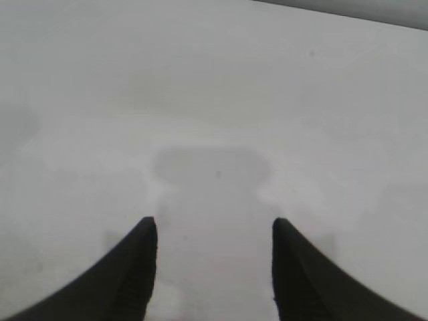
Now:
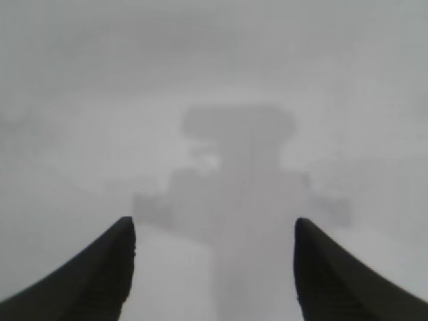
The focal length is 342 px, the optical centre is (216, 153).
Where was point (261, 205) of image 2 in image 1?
out of view
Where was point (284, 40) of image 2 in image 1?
out of view
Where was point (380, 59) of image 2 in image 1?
out of view
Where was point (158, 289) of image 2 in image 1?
out of view
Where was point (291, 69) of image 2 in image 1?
out of view
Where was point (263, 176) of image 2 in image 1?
out of view
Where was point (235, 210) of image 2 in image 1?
out of view
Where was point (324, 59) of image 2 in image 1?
out of view
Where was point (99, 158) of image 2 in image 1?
out of view
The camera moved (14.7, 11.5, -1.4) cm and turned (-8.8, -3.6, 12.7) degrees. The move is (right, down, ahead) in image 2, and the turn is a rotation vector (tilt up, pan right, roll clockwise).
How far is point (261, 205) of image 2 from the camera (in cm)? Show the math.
Same point in image 1: out of view, so can't triangulate
Estimated depth ≈ 27.9 cm
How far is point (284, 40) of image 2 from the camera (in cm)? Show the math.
Same point in image 1: out of view, so can't triangulate
Estimated depth ≈ 25.7 cm
